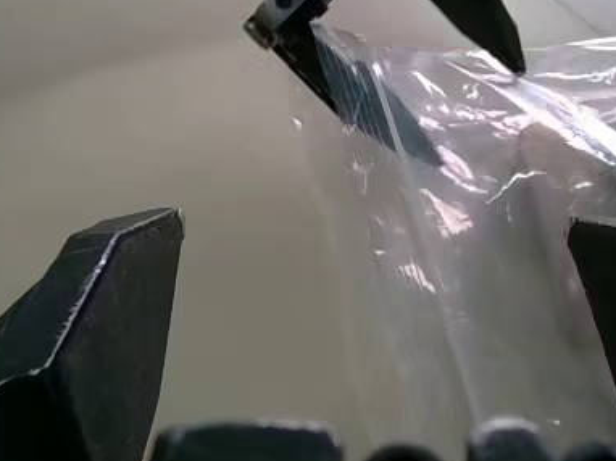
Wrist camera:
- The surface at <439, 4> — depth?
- 23.3 cm
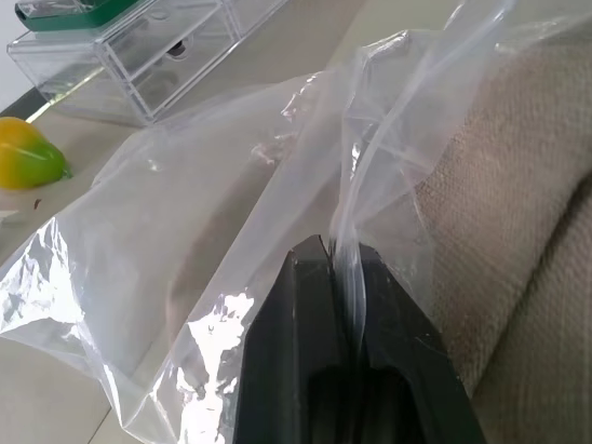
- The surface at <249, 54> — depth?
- 42.0 cm
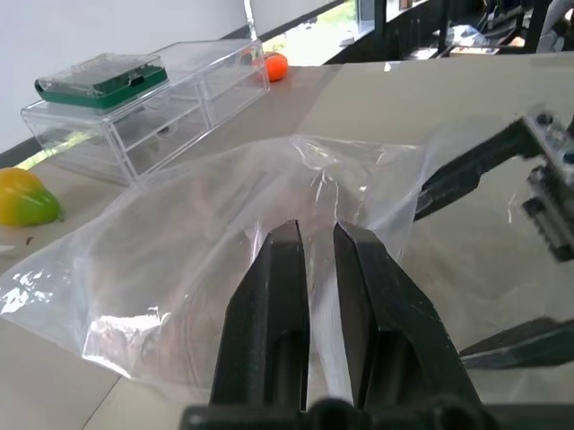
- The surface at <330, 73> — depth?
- 61.2 cm
